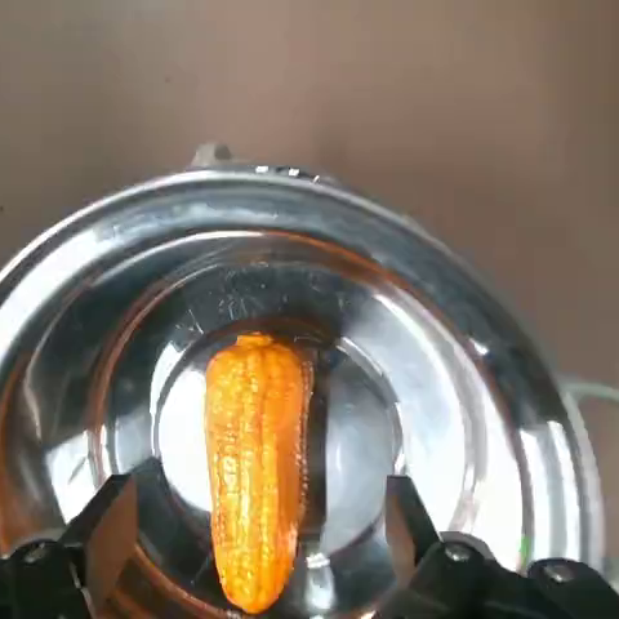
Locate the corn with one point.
(257, 440)
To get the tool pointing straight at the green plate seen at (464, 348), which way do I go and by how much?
I don't see any green plate in this image.
